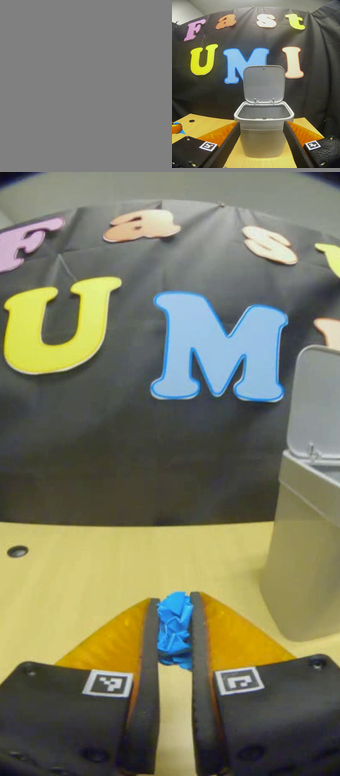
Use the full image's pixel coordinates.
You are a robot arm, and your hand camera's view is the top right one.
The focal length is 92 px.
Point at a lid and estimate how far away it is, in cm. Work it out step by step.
Location: (264, 83)
Edge pixels: (243, 84), (284, 84)
Span in the image = 284 − 243 = 41 px
Physical span ≈ 19.8 cm
Depth = focal length × physical span ÷ span in the image = 92 × 19.8 ÷ 41 = 44.4 cm
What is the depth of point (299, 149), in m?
0.062
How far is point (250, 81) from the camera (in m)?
0.423
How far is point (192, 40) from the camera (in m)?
0.592
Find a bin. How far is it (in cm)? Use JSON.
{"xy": [262, 139], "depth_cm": 25.7}
